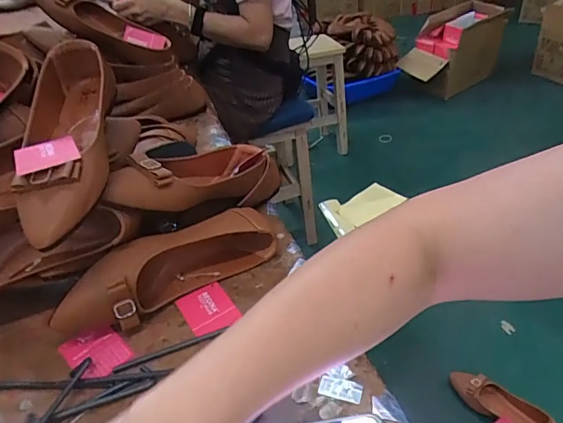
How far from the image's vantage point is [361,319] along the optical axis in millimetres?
288

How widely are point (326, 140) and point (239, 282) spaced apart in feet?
5.856

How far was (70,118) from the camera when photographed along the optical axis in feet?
1.765

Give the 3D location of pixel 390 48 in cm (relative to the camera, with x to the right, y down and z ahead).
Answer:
(63.3, -94.2, 256.0)

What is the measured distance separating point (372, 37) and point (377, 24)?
0.371ft

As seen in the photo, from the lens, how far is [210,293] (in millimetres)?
557

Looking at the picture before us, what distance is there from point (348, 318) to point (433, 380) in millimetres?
1077

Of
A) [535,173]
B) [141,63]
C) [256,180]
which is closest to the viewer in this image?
[535,173]

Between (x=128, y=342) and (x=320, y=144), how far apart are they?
184.6 centimetres

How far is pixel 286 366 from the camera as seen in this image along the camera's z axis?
282mm

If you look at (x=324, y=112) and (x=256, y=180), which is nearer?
(x=256, y=180)

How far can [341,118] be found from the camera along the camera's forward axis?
6.728 ft

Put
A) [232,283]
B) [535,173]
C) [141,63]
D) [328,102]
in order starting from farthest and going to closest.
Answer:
[328,102], [141,63], [232,283], [535,173]

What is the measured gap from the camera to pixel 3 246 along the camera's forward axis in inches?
21.09

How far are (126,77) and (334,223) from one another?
1104 millimetres

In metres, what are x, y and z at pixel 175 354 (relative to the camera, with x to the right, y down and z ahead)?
(-0.111, 0.151, 0.488)

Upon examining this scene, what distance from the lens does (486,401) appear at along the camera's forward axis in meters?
1.124

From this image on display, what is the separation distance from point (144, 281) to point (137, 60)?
48.0 cm

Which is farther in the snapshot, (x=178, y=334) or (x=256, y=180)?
(x=256, y=180)

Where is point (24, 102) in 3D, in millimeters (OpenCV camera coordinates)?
(-314, -134, 573)

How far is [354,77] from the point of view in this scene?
2425 mm

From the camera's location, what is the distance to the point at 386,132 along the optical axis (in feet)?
7.824

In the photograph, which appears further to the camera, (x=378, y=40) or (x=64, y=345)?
(x=378, y=40)
